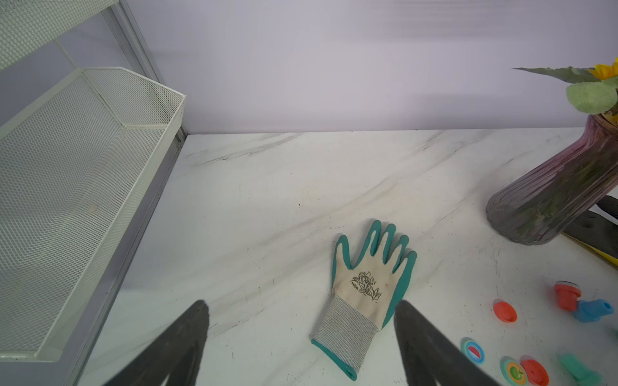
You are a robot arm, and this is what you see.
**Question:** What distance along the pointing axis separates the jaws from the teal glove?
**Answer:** around 177 mm

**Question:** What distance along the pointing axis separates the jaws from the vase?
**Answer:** around 234 mm

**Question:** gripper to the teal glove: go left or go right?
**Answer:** right

